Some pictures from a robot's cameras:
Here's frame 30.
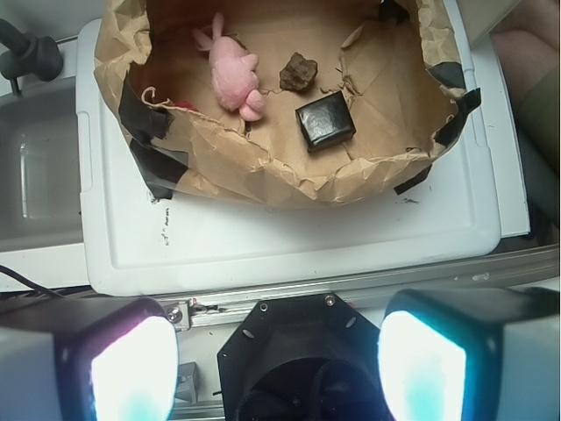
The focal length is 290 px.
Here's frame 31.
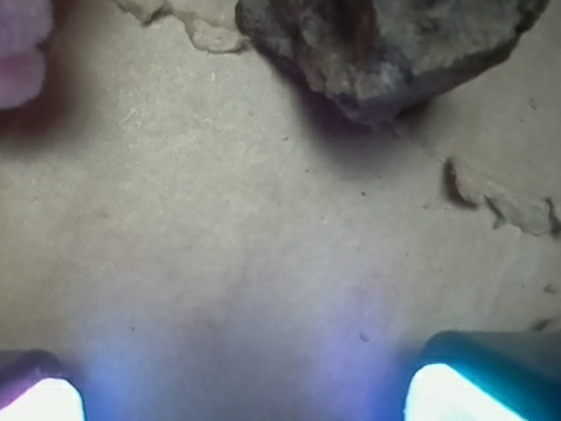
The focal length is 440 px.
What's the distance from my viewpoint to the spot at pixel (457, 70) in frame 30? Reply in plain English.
6.7 inches from the camera.
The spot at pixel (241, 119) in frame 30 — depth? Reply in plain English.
Approximately 11.1 inches.
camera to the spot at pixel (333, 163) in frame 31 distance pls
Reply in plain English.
That's 2.9 inches.
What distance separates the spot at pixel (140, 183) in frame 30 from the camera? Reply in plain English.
Approximately 11.4 inches.
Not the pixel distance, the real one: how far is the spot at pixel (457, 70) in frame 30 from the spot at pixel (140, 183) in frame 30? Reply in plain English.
Best guess: 11.0 inches.
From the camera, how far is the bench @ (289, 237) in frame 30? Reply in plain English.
Maybe 11.1 inches.
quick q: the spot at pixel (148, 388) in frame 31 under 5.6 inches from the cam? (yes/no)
yes
